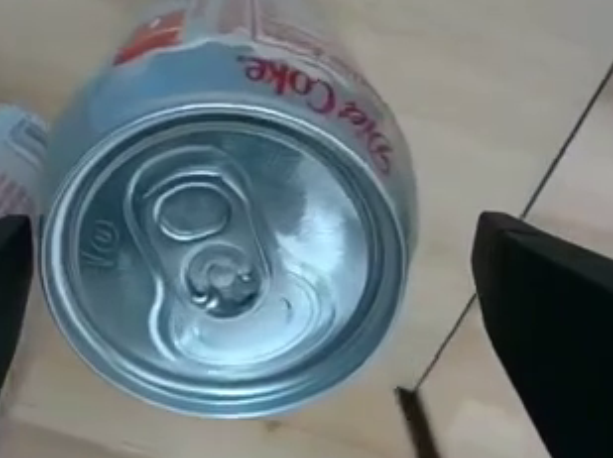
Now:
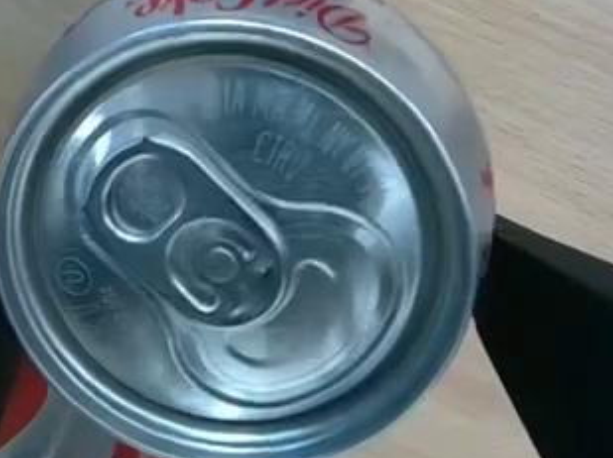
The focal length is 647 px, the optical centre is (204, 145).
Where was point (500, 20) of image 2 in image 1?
out of view
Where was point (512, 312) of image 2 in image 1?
on the gripper
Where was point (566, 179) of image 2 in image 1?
[362, 10]
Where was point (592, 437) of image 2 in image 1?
on the gripper
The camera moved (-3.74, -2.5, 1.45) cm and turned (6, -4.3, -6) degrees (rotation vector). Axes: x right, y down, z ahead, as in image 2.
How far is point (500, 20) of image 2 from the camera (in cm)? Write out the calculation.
In image 1: out of view, so can't triangulate
Depth by eye ≈ 17.9 cm
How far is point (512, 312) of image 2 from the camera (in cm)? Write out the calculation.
In image 1: it moves with the camera, so can't triangulate
Depth by eye ≈ 9.4 cm
